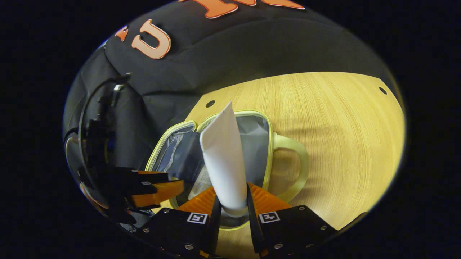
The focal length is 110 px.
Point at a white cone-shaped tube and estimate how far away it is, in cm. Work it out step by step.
Position in the image: (220, 137)
Edges: (205, 166), (243, 157)
Size in the image = √((243 − 205)² + (166 − 157)²) = 39 px
Real size ≈ 3.3 cm
Distance from the camera = focal length × real size ÷ size in the image = 110 × 3.3 ÷ 39 = 9.3 cm
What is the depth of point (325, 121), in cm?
21.1
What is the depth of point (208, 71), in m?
0.432
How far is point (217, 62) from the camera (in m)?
0.385
